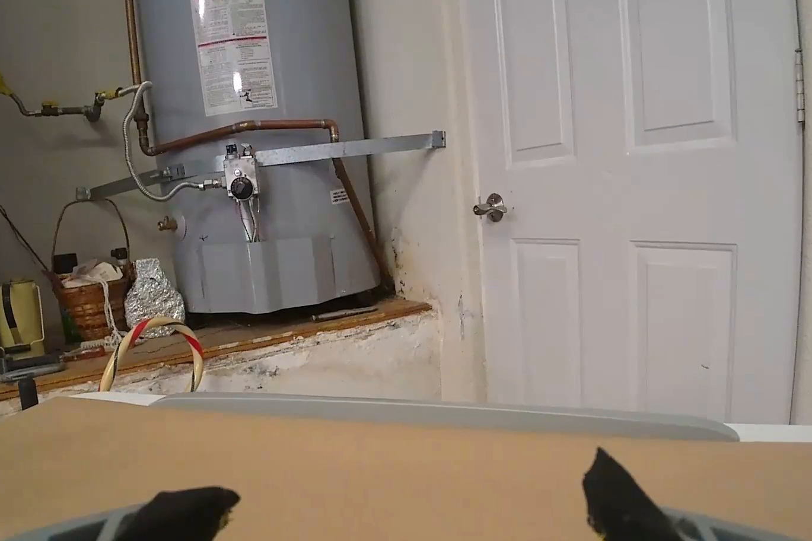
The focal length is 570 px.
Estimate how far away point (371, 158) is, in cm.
180.2
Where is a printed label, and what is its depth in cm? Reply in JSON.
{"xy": [231, 26], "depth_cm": 139.4}
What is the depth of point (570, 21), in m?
1.109
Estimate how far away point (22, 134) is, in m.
1.609
